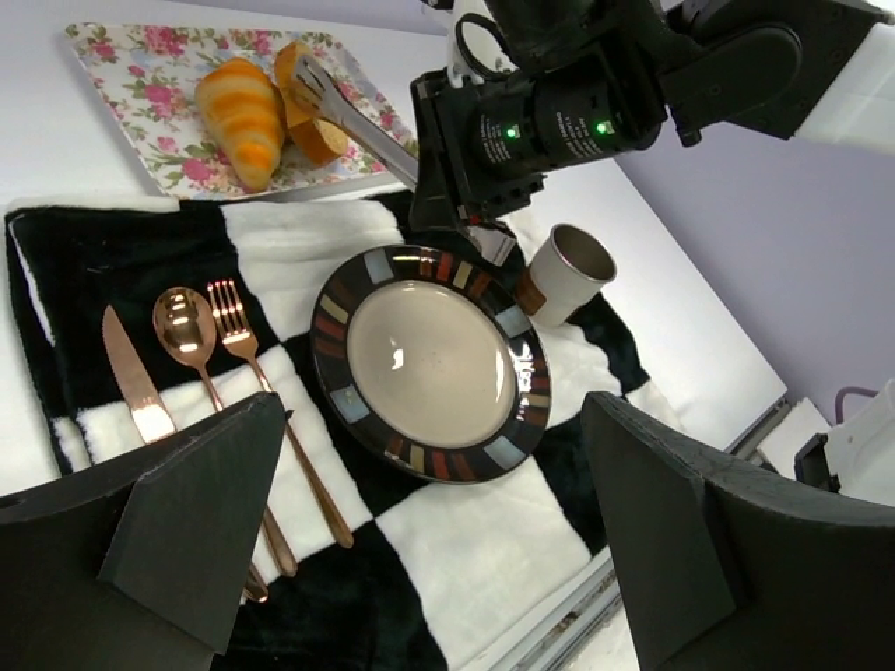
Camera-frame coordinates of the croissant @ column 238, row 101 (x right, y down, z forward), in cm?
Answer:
-18.7, -21.2, 47.6
